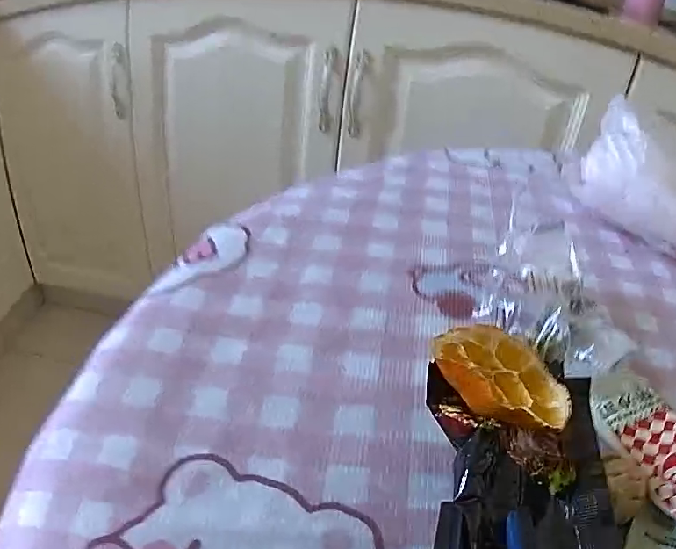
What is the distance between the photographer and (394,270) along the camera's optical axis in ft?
0.758

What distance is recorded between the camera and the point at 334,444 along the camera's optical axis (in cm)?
15.7

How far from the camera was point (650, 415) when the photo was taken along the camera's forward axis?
15.5 cm

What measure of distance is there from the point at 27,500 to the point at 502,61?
74.9 centimetres

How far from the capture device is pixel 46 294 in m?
1.295

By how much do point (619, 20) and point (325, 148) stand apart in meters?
0.487

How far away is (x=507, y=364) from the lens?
5.22 inches

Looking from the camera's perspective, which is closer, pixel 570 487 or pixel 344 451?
pixel 570 487

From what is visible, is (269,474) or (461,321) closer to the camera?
(269,474)

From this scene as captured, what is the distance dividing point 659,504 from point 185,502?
0.450 feet

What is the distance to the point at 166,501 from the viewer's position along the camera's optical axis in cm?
13.9

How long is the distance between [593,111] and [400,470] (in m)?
0.714

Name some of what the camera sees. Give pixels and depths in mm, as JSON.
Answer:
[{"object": "crumpled black wrapper", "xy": [496, 473], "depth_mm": 121}, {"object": "pink checked table", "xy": [272, 358], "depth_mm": 186}, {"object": "orange peel", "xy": [502, 376], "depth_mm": 130}, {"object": "red-and-white checked packet", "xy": [663, 459], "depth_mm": 134}]

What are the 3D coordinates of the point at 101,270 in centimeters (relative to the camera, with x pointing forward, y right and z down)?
(118.1, -55.3, -3.3)

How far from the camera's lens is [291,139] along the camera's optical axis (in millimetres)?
880

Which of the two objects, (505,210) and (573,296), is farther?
(505,210)

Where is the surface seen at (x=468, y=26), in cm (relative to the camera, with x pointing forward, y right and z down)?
(69.6, 15.8, -35.4)

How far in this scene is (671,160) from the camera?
245 mm
